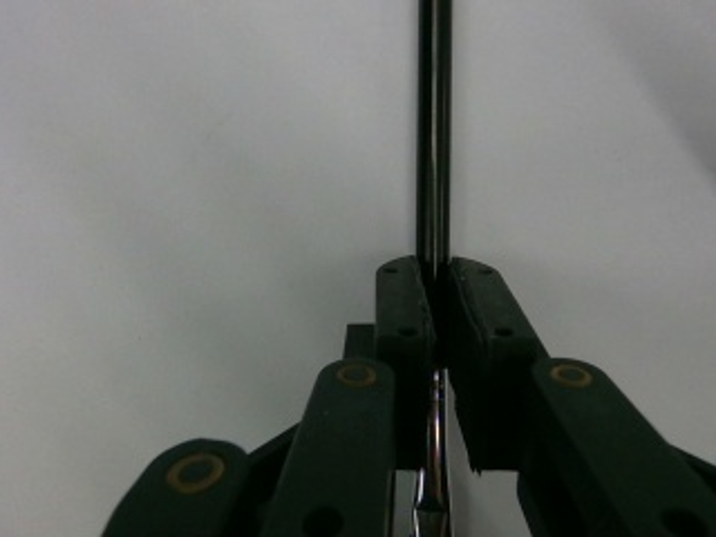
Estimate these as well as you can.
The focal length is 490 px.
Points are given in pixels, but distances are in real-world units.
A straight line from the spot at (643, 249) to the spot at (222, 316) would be 9.7 centimetres long.
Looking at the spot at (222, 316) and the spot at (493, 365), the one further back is the spot at (222, 316).
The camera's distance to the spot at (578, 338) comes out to 10.8 centimetres.
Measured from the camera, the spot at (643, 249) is 10.6 centimetres away.
